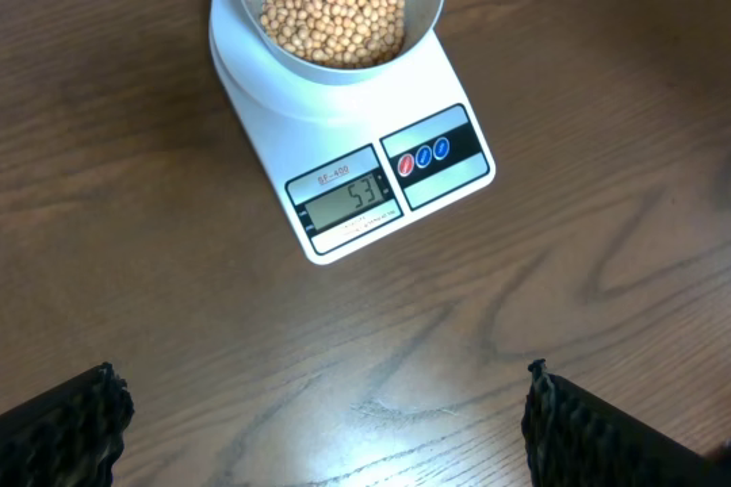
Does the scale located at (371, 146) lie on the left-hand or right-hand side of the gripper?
right
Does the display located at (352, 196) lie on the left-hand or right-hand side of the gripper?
right
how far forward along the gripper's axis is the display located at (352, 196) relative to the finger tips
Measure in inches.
8.5
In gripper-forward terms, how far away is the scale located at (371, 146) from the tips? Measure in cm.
23.2
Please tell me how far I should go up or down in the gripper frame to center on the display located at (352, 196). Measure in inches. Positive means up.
-1.3
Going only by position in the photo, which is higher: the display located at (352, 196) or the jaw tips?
the display located at (352, 196)
